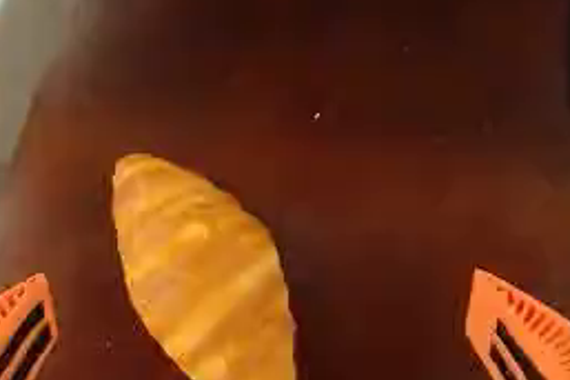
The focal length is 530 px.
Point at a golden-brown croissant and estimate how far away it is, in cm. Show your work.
Pixel: (202, 270)
Opposite edges: (138, 311), (281, 273)
Size in pixels = √((281 - 138)² + (311 - 273)²) = 148 px
True size ≈ 6.4 cm
Distance = focal length · true size / size in pixels = 530 · 6.4 / 148 = 22.9 cm
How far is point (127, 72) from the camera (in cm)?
30.2
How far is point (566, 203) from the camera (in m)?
0.264
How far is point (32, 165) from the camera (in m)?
0.288
